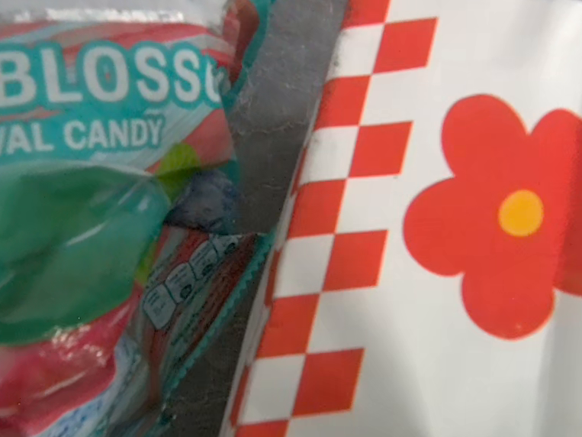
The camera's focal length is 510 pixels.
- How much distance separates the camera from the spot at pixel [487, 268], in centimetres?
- 10.0 cm
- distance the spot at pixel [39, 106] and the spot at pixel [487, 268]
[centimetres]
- 8.6 cm
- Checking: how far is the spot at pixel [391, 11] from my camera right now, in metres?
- 0.107 m
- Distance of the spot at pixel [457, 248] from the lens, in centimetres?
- 10.0 cm
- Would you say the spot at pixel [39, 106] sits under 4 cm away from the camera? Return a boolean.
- false
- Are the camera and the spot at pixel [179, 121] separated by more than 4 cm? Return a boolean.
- true
